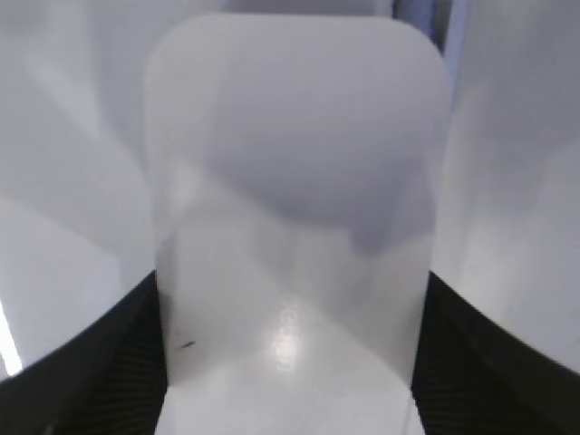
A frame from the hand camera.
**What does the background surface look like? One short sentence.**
It's a smooth, pale grey-white surface with soft shading.

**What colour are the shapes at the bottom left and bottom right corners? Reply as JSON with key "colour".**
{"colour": "black"}

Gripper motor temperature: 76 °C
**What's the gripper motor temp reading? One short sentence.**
The gripper motor is reading 76 °C.

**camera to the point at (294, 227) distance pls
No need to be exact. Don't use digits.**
four inches

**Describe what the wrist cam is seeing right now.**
A blurry close-up with a large, pale rounded-rectangle shape filling the middle of the view. Dark shapes come in at the lower left and lower right, probably the gripper's fingers. The background is smooth and pale, with a bluish strip near the top right.

